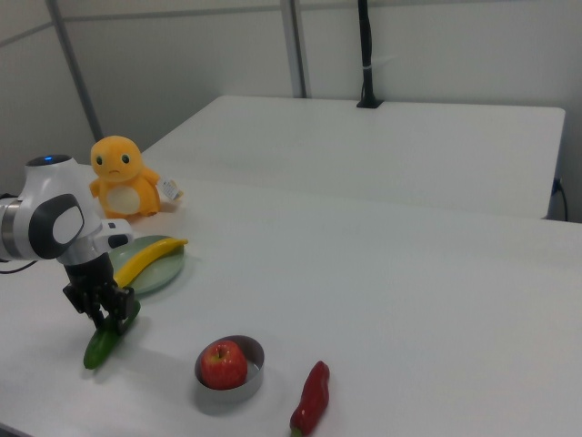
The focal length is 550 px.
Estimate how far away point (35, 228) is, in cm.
79.2
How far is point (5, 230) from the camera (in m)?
0.80
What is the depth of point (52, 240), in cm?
81.0
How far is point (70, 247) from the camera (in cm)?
90.9
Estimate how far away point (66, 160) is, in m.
0.87
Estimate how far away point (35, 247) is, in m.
0.80
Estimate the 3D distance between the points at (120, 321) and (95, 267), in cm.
13.2
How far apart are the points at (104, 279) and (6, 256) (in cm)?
18.0
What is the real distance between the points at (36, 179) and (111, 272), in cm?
22.3
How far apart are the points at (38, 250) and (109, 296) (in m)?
0.21
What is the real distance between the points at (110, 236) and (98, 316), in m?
0.20
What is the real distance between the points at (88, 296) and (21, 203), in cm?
24.8
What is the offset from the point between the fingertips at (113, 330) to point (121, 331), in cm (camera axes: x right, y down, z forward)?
2.2, -0.1, -2.0
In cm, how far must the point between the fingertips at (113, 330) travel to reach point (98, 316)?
3.8
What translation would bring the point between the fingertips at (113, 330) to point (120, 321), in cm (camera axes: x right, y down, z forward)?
2.4, -2.2, -3.2
